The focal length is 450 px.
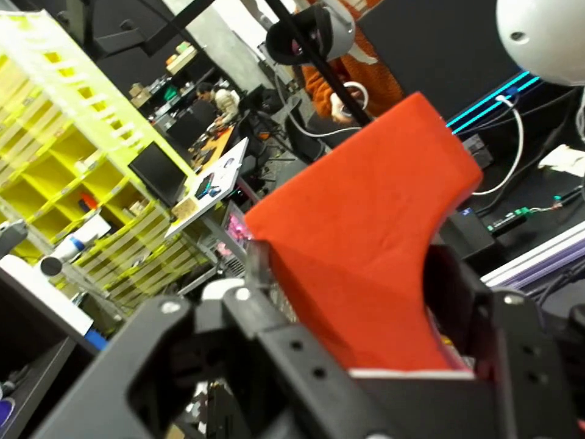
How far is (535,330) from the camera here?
10.8 cm

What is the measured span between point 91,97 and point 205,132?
3.705 feet

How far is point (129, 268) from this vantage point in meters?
4.07

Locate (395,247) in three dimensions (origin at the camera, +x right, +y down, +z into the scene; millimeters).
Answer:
(34, 9, 151)

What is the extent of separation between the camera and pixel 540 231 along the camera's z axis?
68.2 cm

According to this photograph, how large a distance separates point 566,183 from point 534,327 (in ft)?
2.34

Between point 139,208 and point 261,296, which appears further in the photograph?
point 139,208

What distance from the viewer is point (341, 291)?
0.498 ft

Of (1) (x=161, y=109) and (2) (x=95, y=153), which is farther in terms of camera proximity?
(1) (x=161, y=109)

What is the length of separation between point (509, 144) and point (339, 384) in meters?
0.94

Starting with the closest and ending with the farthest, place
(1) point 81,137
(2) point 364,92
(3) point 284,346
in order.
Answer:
(3) point 284,346
(2) point 364,92
(1) point 81,137

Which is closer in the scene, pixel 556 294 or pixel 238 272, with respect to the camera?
pixel 556 294

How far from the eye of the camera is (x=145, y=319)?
0.11 m

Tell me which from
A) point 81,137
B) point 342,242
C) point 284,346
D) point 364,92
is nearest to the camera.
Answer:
point 284,346

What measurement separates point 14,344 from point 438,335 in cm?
118.4

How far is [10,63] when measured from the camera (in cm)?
333.1

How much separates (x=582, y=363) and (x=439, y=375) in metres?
0.05

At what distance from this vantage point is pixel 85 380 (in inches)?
3.40

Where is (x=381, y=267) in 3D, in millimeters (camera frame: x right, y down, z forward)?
(30, 16, 151)

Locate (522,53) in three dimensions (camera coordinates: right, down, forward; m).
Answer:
(0.162, -0.117, 0.324)

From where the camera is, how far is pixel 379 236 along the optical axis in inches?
5.97

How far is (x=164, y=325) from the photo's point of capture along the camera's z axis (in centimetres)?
10.4

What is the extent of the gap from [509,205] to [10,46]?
12.484 feet
